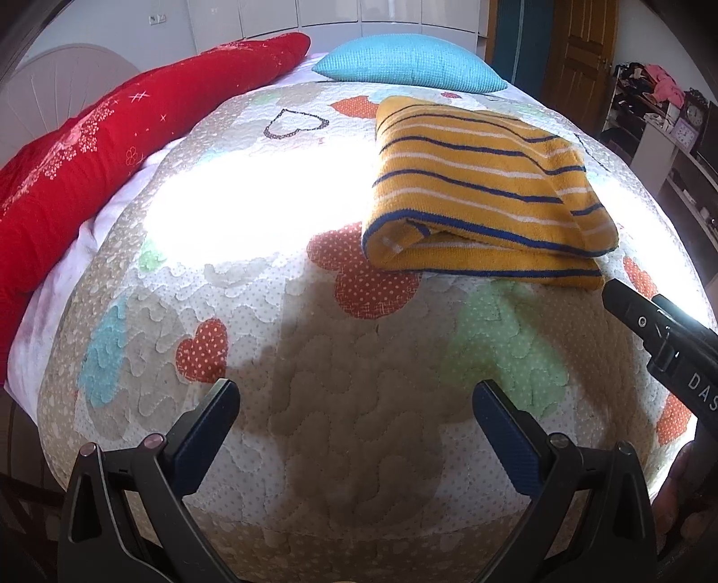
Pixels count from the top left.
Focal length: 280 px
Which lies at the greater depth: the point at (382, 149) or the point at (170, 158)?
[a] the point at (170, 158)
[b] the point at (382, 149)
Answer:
[a]
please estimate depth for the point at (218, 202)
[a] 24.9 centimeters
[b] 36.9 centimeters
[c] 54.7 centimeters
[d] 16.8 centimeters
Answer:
[a]
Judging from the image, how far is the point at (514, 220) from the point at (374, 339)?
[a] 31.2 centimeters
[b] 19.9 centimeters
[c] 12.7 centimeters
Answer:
[c]
